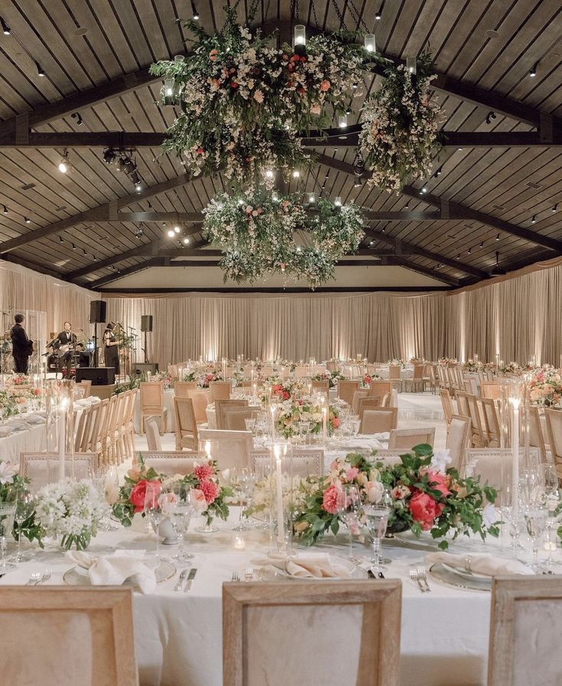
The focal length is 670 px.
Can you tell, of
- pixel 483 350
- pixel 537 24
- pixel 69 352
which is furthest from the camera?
pixel 483 350

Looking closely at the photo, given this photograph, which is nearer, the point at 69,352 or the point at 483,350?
the point at 69,352

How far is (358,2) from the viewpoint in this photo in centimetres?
788

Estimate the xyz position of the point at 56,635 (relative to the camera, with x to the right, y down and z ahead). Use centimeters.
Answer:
(-52, 68, 156)

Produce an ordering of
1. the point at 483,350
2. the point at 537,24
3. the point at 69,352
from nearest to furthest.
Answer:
the point at 537,24
the point at 69,352
the point at 483,350

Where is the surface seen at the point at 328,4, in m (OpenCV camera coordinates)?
(0.59, -4.24, 8.43)

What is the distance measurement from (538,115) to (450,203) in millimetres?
5787

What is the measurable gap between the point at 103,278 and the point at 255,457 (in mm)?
20624

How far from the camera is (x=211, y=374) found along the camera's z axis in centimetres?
1117

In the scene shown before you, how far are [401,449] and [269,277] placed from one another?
19.4m

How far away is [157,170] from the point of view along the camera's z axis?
46.0 ft

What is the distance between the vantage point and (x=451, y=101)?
9820 mm

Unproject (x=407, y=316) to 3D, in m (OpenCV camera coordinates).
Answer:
(4.63, -0.95, 24.70)

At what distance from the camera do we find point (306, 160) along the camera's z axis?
509 centimetres

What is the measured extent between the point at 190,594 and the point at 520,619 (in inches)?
38.3

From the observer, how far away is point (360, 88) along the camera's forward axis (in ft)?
14.4

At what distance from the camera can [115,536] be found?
2.76 m

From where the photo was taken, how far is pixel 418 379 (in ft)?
66.7

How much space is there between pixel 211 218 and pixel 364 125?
5109 mm

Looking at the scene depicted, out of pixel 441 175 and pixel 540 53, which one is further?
pixel 441 175

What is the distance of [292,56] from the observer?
386 cm

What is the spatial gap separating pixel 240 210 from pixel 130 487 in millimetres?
6823

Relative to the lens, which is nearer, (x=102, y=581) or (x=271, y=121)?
(x=102, y=581)
